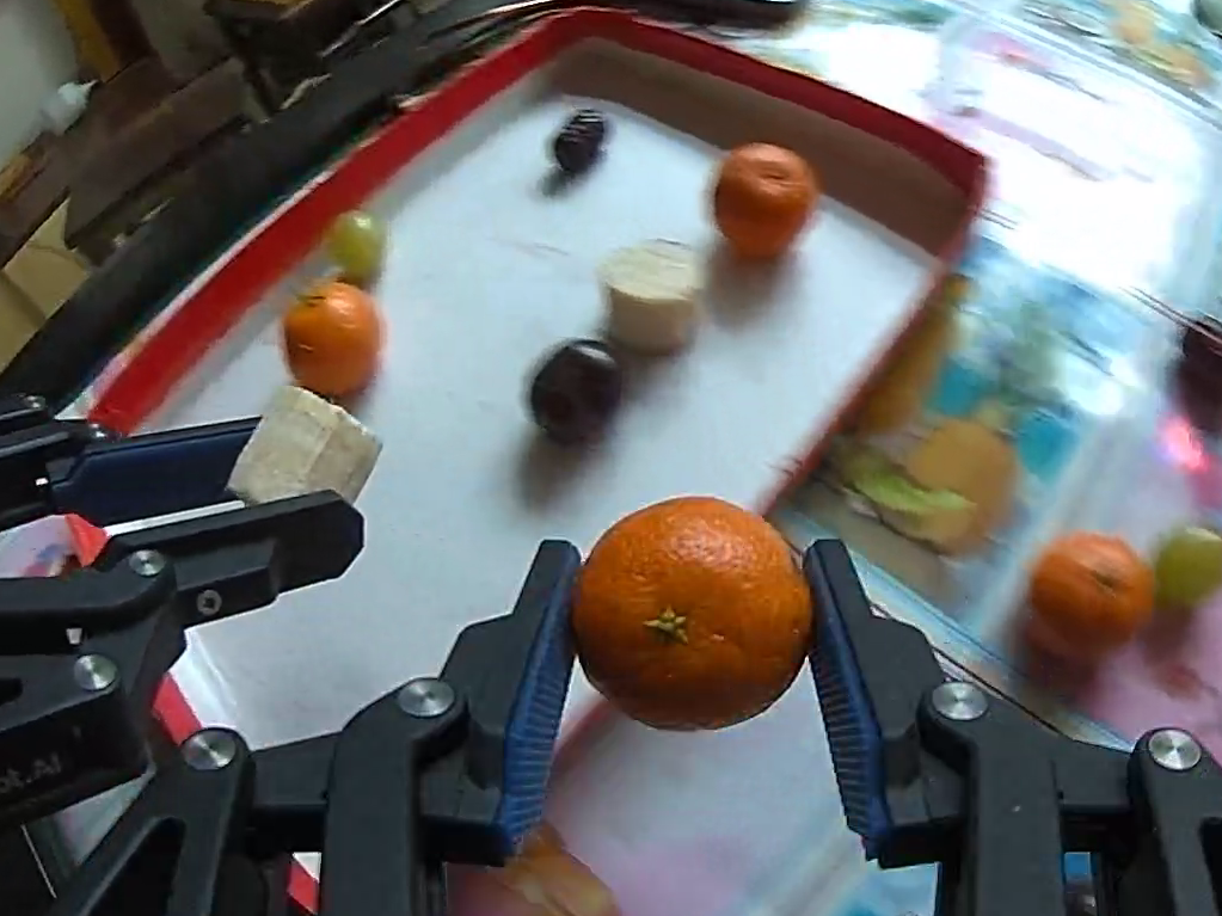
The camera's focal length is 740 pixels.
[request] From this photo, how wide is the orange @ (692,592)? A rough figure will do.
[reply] Close to 0.03 m.
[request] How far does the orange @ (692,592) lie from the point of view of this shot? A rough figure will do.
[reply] Approximately 0.10 m.
